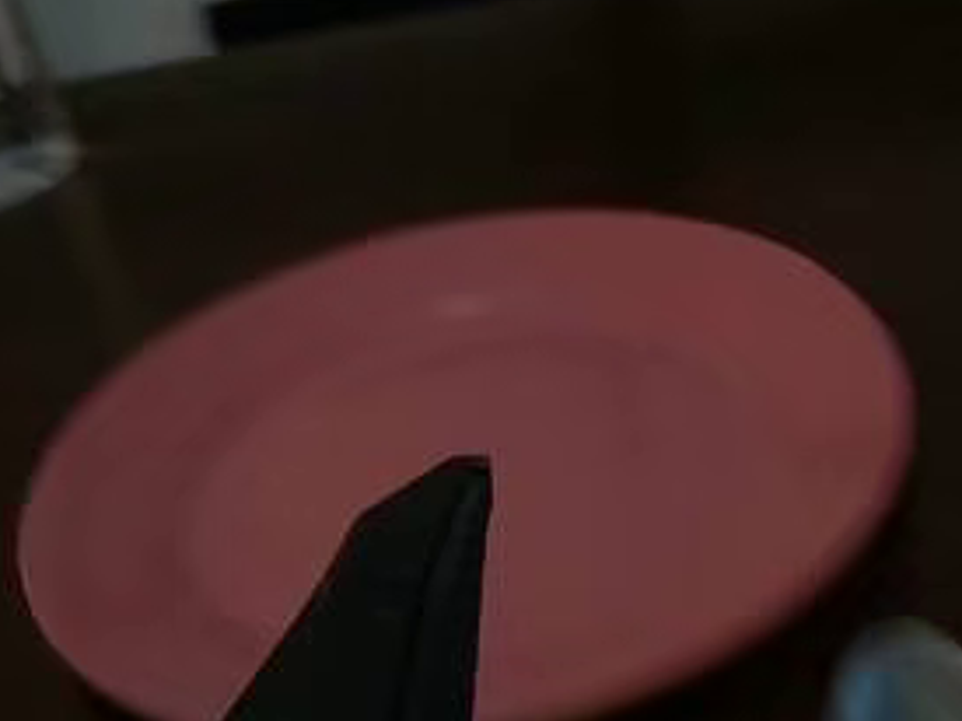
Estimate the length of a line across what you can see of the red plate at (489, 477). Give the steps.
Real span ≈ 19.8 cm
Edge pixels: (36, 477), (900, 477)
Apparent span = 900 - 36 = 864 px
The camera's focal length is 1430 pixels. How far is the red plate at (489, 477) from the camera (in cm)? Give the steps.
Distance = focal length * real span / apparent span = 1430 * 19.8 / 864 = 32.8 cm
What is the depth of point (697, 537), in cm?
29.8
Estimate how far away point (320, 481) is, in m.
0.344
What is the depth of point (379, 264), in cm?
42.1
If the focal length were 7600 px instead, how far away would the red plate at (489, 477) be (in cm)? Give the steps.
Distance = focal length * real span / apparent span = 7600 * 19.8 / 864 = 174.2 cm
